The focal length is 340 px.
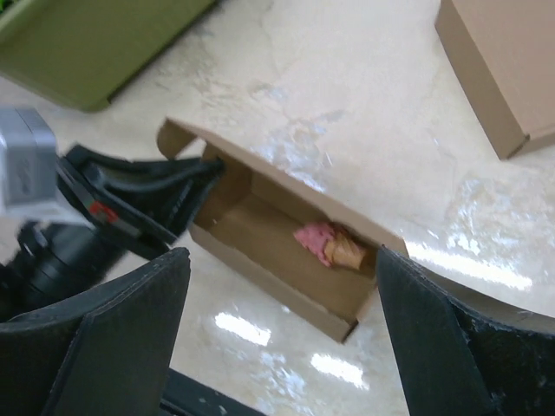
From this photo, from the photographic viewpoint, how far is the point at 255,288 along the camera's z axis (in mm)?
376

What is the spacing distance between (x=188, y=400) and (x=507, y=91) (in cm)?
44.3

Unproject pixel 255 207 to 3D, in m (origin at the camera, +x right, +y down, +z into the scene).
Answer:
(-0.033, -0.007, 0.390)

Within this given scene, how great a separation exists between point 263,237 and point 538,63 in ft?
1.00

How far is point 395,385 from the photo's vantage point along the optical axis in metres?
0.32

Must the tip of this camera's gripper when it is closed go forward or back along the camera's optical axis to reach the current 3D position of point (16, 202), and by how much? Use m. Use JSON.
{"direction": "forward", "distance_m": 0.027}

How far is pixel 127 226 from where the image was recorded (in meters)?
0.24

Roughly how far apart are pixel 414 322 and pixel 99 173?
0.21 meters

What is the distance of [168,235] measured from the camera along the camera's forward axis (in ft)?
0.93

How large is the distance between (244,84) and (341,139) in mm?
148

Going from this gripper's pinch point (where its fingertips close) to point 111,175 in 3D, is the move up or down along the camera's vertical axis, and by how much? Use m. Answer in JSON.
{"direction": "up", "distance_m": 0.043}

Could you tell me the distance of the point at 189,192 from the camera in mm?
293

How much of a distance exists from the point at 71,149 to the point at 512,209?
384 millimetres

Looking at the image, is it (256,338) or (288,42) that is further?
(288,42)

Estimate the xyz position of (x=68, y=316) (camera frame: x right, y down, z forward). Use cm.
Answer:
(-4.7, 2.2, 7.3)

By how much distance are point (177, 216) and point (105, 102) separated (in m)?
0.29

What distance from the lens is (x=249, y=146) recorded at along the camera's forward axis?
415 mm

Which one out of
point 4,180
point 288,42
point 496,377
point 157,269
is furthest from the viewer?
point 288,42

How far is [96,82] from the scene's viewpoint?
0.43 m

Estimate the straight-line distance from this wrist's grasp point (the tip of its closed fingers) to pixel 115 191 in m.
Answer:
0.14

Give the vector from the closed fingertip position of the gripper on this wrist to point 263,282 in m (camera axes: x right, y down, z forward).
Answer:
(-0.019, 0.048, 0.173)

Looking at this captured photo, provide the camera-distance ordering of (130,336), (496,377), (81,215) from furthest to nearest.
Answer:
(81,215) > (130,336) > (496,377)

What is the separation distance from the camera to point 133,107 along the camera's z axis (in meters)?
0.47

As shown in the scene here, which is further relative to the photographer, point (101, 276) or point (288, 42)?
point (288, 42)

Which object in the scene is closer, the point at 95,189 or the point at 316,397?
the point at 95,189

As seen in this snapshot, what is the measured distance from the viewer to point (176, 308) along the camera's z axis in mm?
133

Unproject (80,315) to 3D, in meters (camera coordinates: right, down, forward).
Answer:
(-0.045, 0.022, 0.074)
